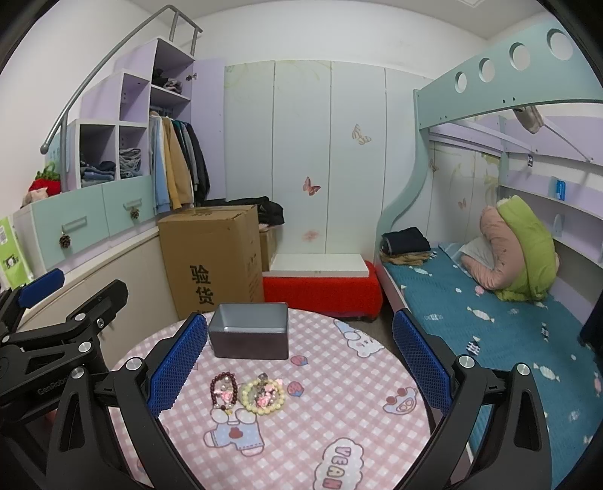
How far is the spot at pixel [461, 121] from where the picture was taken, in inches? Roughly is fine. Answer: 38
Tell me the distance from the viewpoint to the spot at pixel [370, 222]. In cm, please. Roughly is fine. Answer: 167
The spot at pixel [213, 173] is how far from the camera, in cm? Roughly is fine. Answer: 155
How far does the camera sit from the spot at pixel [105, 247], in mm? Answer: 783
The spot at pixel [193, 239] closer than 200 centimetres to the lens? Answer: yep
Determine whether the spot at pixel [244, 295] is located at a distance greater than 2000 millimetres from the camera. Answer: nope
